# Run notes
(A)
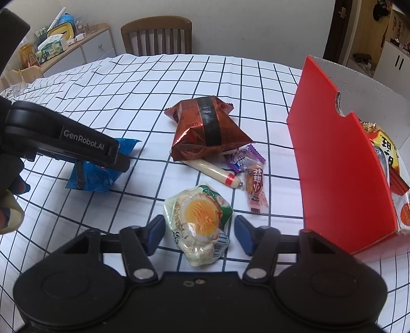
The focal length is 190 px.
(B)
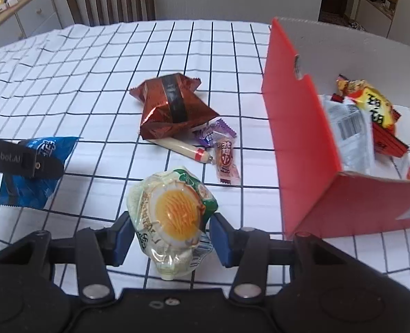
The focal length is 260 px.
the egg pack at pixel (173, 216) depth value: 12.2 centimeters
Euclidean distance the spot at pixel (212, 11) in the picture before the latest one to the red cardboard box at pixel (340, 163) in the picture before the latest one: 104.0 centimeters
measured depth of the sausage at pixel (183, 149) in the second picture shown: 25.9 centimeters
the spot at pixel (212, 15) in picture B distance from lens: 103.6 centimeters
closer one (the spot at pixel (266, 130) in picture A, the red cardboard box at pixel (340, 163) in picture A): The red cardboard box at pixel (340, 163) in picture A
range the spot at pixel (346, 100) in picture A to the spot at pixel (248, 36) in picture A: 90.8 centimeters
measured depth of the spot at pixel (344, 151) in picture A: 11.2 centimeters
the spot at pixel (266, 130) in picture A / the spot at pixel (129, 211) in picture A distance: 19.5 centimeters
